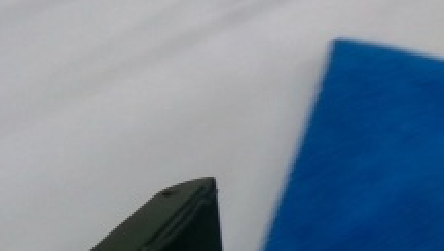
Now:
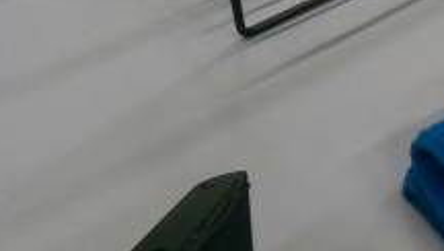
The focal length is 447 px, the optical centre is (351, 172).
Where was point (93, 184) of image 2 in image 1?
[124, 66]
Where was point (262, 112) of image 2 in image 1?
[260, 15]
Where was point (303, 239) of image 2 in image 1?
[298, 103]
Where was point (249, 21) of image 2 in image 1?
out of view
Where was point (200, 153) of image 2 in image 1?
[210, 44]
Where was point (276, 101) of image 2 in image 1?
[271, 7]
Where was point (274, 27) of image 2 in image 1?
out of view
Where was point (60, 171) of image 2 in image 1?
[95, 58]
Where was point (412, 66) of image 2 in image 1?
out of view
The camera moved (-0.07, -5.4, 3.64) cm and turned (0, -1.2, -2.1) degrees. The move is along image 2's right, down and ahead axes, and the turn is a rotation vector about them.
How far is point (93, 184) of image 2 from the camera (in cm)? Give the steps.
In image 1: (124, 66)
Lens distortion: small
Without the rotation = (124, 66) rotated by (0, 1.2, 2.1) degrees = (140, 59)
Parallax in y = 59 - 184 = -125 px
Pixels from centre = 59 - 172 = -113 px
Depth = (focal length * move down - pixels from centre * move ahead) / parallax = (447 * (-5.4) - (-113) * 3.64) / (-125) = (-2413.8 - (-411.32)) / (-125) = -2002.48 / (-125) = 16.0 cm
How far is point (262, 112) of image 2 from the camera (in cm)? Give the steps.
In image 1: (260, 15)
Lens distortion: small
Without the rotation = (260, 15) rotated by (0, 1.2, 2.1) degrees = (275, 13)
Parallax in y = 13 - 112 = -99 px
Pixels from centre = 13 - 172 = -159 px
Depth = (focal length * move down - pixels from centre * move ahead) / parallax = (447 * (-5.4) - (-159) * 3.64) / (-99) = (-2413.8 - (-578.76)) / (-99) = -1835.04 / (-99) = 18.5 cm
